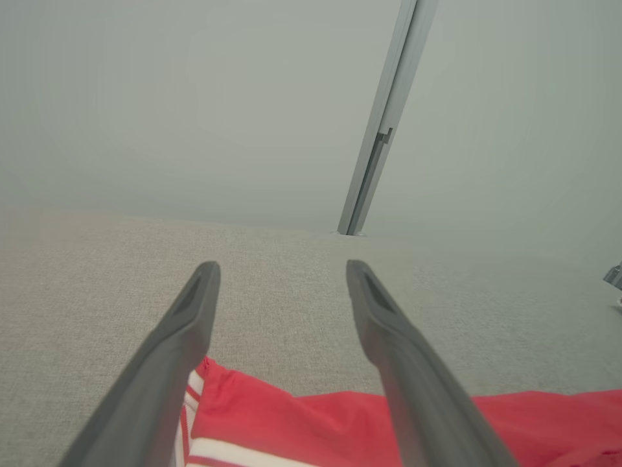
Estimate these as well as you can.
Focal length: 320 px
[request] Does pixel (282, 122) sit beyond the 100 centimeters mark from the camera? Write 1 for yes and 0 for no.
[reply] 0
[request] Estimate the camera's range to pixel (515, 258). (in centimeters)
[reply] 54.3
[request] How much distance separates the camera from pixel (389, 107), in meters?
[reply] 0.706
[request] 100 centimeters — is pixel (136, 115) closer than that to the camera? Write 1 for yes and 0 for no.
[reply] 1
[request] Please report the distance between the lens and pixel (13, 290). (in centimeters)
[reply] 24.7
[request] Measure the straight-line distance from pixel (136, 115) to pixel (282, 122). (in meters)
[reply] 0.285
